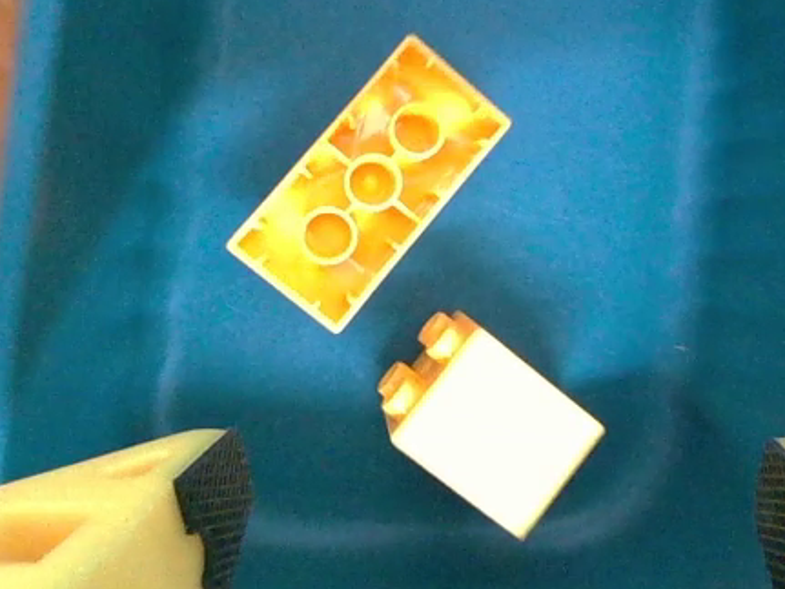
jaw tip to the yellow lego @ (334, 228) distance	8.5 centimetres
